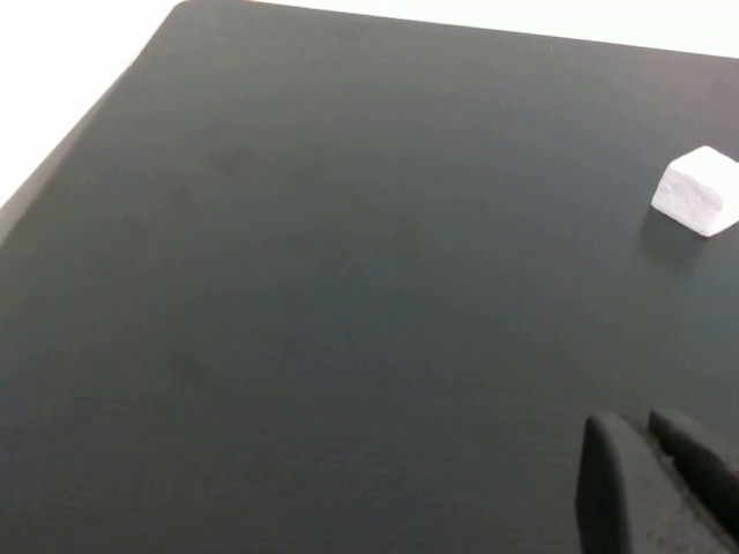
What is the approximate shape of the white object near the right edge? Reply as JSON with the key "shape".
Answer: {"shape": "cube"}
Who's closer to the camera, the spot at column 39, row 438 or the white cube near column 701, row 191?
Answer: spot at column 39, row 438
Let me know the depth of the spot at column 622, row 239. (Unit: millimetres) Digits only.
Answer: 351
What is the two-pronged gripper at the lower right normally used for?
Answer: Grasping and holding objects
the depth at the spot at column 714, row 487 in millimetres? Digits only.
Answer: 93
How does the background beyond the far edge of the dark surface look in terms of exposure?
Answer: Overexposed, nearly pure white
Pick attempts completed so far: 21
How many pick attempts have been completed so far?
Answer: So far, 21 pick attempts have been completed.
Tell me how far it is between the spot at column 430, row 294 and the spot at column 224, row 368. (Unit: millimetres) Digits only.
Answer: 95
